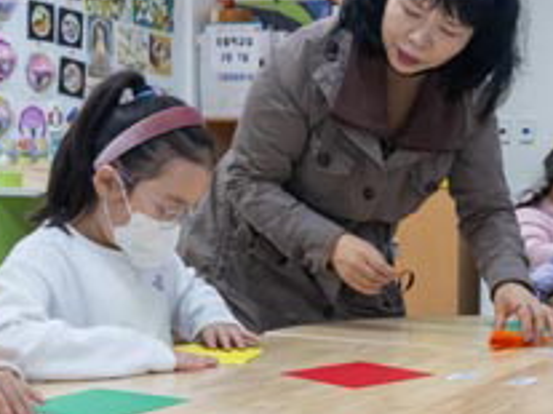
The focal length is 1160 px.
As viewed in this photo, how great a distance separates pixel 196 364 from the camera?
167cm

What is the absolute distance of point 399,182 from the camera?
7.01 ft

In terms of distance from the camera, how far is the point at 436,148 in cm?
212

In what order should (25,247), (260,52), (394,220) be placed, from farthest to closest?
(260,52), (394,220), (25,247)

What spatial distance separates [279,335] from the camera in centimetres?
207

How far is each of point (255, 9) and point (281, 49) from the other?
4.15m

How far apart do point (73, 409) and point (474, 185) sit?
1.15 metres

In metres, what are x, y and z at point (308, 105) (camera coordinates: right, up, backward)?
(0.06, 0.18, -2.06)

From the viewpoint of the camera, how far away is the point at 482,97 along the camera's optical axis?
7.11ft

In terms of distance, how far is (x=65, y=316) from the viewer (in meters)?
1.82

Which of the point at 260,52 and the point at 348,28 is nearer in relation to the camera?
the point at 348,28

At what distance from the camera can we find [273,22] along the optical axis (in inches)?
240

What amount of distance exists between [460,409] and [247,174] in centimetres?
85

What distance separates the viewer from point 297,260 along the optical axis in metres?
2.17

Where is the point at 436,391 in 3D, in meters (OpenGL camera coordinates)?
(0.21, -0.24, -1.51)

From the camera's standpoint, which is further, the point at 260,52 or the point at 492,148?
the point at 260,52

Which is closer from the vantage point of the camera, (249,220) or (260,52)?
(249,220)

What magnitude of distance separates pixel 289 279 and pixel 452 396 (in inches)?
32.8

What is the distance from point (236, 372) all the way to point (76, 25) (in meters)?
4.09

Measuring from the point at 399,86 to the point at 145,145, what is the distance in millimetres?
493

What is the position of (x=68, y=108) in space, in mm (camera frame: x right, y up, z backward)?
(-944, 446, -5454)

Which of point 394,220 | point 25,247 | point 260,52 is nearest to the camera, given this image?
point 25,247

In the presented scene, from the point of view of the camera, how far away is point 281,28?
6057mm
